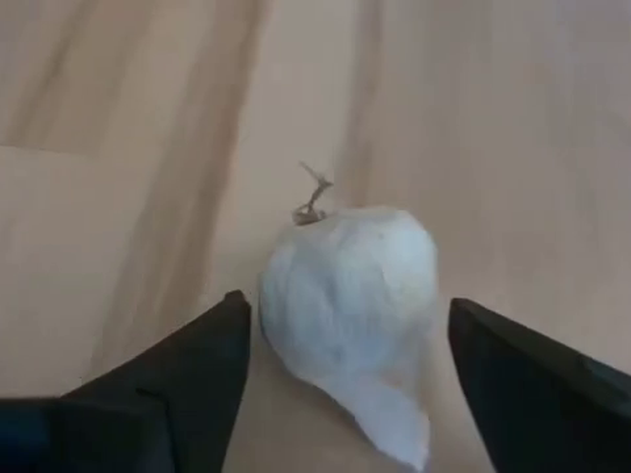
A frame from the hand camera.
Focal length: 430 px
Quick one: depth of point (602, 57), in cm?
18.0
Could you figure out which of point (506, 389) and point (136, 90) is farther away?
point (136, 90)
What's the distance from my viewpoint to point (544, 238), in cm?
14.2
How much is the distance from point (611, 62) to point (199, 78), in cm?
17.1
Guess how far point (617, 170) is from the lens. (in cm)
15.5
